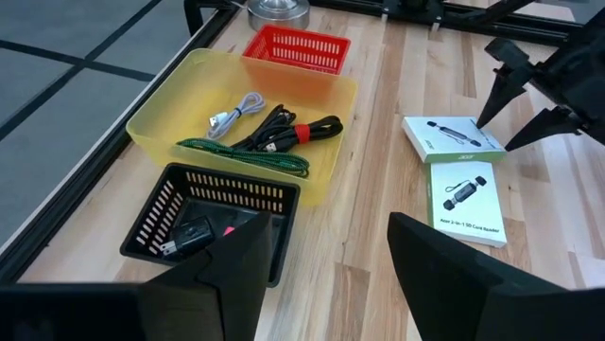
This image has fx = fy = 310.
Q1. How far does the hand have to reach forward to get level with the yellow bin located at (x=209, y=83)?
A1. 41.1 centimeters

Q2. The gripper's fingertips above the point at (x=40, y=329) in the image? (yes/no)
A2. Yes

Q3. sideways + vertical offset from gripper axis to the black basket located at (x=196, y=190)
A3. 14.0 centimeters to the left and 8.8 centimeters down

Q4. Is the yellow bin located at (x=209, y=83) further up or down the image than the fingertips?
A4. Up

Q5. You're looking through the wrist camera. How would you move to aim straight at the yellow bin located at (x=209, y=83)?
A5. 16.4 centimeters to the left and 2.3 centimeters up

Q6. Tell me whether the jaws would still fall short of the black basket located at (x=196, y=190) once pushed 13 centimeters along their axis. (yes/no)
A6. Yes

